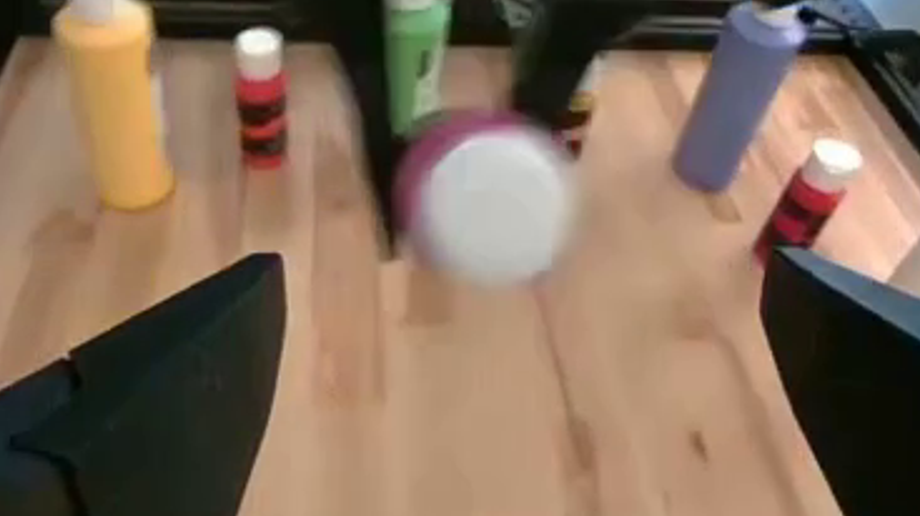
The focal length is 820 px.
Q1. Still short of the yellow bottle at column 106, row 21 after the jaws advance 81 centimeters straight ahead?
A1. no

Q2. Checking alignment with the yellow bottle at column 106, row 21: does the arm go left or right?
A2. I'd say left.

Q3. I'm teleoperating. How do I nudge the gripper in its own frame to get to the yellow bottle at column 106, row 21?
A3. Shift 20.6 centimeters left, 3.3 centimeters down and 34.1 centimeters forward.

